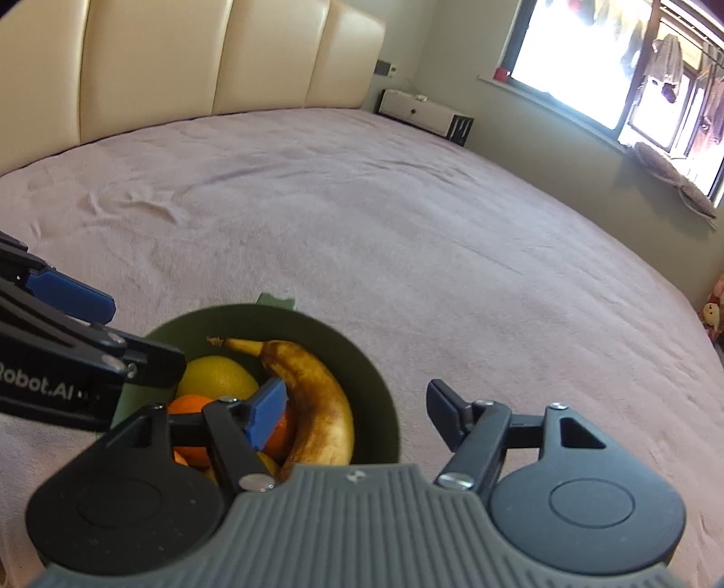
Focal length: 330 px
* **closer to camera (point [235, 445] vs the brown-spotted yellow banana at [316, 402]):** point [235, 445]
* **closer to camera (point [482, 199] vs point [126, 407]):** point [126, 407]
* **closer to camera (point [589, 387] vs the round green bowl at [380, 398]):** the round green bowl at [380, 398]
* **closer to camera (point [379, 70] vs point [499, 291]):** point [499, 291]
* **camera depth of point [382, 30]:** 128.1 centimeters
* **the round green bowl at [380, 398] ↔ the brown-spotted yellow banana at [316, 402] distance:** 4.3 centimeters
